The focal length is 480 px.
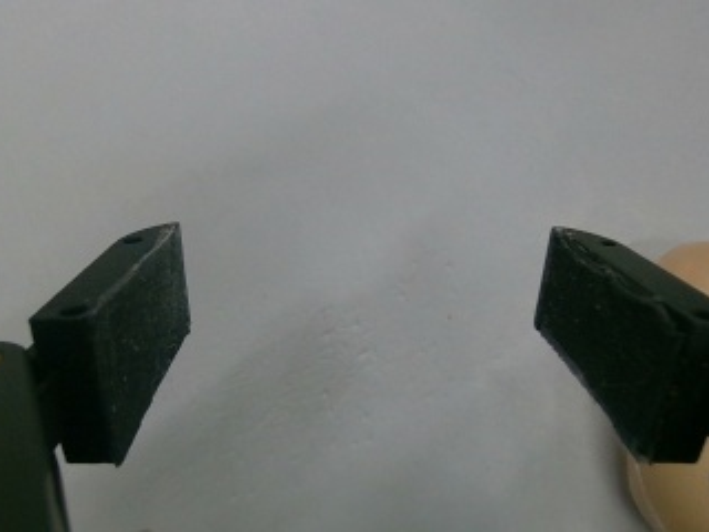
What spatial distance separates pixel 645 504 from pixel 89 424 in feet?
0.420

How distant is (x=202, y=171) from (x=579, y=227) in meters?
0.133

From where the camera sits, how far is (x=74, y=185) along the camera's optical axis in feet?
0.522

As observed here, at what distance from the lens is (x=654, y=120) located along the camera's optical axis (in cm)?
19.7

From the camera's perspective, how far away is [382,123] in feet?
0.602

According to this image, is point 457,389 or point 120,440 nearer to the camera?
point 120,440

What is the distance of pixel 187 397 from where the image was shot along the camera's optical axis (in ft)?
0.432

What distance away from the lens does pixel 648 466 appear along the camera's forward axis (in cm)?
12.1

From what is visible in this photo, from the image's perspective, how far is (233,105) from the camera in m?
0.181

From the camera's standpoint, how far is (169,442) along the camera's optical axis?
12.6cm

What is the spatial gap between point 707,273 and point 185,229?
0.526 feet

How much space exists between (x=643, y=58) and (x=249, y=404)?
0.711 feet

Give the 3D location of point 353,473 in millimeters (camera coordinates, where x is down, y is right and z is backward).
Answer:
(55, 0, -127)

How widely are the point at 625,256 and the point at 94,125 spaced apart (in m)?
0.174

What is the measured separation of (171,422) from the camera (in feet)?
0.421

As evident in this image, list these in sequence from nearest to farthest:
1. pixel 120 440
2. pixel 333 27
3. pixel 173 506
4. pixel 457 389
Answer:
1. pixel 120 440
2. pixel 173 506
3. pixel 457 389
4. pixel 333 27

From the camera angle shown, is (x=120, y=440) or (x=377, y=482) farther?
(x=377, y=482)

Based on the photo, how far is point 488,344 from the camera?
147 millimetres

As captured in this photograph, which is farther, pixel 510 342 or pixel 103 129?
pixel 103 129

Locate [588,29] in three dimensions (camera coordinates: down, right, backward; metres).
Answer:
(-0.106, 0.104, -0.219)

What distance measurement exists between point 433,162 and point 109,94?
0.413ft

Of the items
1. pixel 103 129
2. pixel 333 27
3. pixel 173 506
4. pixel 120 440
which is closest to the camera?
pixel 120 440

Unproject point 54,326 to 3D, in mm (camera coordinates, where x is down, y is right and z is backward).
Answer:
(9, -44, -67)
